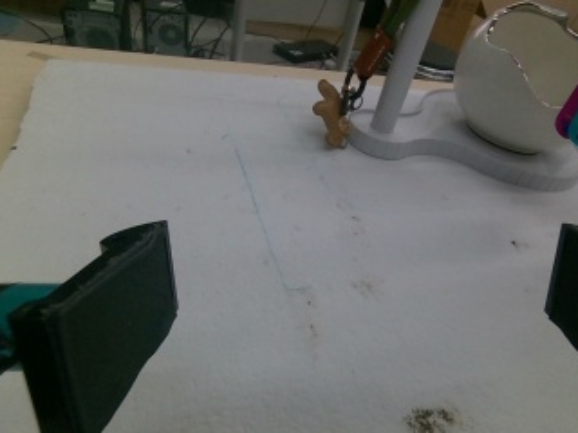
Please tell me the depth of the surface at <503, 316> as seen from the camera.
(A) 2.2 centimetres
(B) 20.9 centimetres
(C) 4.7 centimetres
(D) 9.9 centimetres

(B) 20.9 centimetres

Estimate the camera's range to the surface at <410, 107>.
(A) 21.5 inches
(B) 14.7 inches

(B) 14.7 inches

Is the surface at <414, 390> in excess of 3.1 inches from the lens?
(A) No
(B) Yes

(B) Yes

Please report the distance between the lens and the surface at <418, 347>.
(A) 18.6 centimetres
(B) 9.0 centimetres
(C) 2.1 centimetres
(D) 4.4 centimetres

(A) 18.6 centimetres

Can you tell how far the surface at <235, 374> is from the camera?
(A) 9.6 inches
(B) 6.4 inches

(B) 6.4 inches

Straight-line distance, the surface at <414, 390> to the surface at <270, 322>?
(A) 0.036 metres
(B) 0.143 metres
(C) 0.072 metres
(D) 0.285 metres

(C) 0.072 metres

